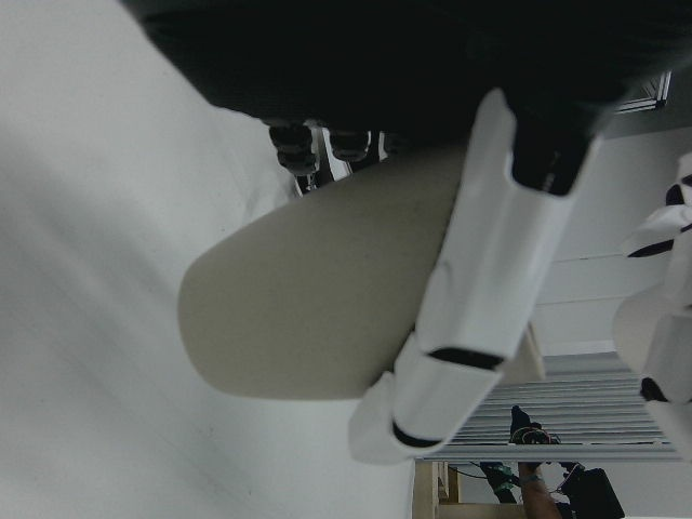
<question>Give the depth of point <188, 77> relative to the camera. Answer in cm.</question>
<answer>11.5</answer>
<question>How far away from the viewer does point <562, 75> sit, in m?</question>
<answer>0.087</answer>
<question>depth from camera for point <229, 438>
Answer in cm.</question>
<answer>45.9</answer>
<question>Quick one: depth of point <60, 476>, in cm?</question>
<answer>28.4</answer>
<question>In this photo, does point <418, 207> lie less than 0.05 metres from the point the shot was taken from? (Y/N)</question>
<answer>N</answer>
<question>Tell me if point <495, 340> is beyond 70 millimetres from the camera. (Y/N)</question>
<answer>Y</answer>
